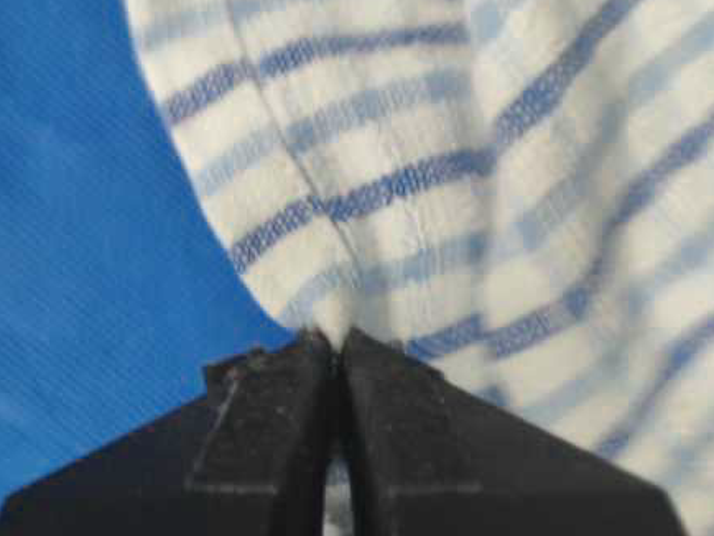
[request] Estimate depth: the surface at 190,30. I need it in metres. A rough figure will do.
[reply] 0.17 m.
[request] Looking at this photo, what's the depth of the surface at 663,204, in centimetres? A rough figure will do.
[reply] 18 cm.
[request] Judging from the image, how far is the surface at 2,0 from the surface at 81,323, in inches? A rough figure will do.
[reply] 2 in.
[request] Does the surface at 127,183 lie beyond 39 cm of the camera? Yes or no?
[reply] No.
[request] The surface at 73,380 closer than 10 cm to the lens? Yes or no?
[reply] No.
